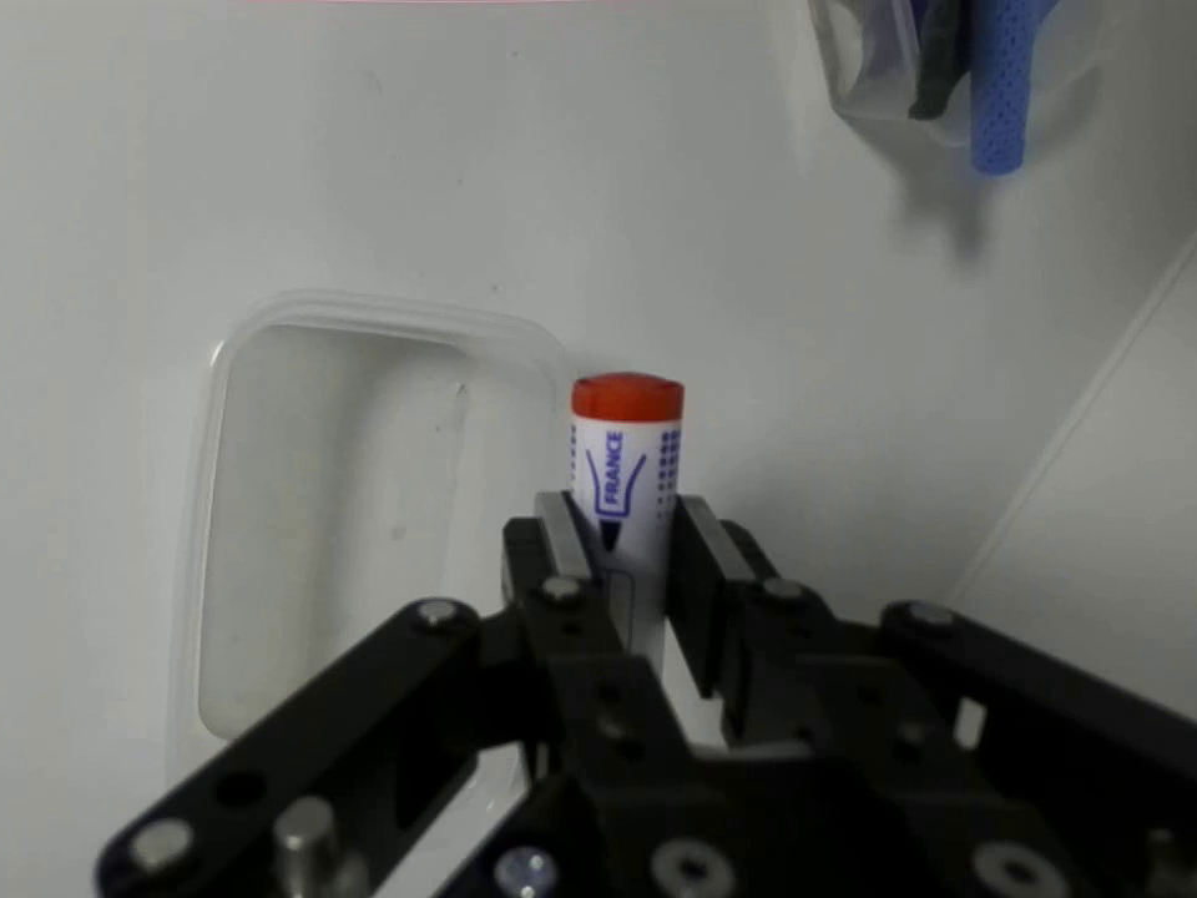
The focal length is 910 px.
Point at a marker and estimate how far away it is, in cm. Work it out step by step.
Location: (624, 403)
Edges: (582, 515), (670, 523)
Size in the image = sqrt((670 - 582)^2 + (523 - 515)^2) = 88 px
Actual size: about 1.6 cm
Depth = focal length * actual size / size in the image = 910 * 1.6 / 88 = 16.5 cm
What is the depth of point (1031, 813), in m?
0.083
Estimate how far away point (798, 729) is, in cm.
10.7
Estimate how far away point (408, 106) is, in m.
0.279
